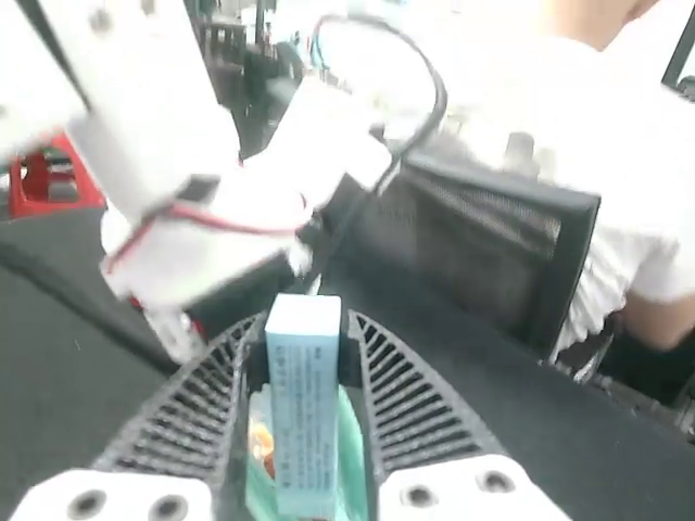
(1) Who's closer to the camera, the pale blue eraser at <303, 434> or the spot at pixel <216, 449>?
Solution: the spot at pixel <216, 449>
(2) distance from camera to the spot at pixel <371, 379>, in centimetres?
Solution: 10.9 cm
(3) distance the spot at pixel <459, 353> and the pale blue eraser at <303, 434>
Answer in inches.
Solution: 14.5 in
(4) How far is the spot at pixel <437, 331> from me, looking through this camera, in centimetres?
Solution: 51.0 cm
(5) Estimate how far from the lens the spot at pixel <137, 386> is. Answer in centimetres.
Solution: 39.8 cm
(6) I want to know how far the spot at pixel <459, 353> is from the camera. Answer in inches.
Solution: 19.1 in
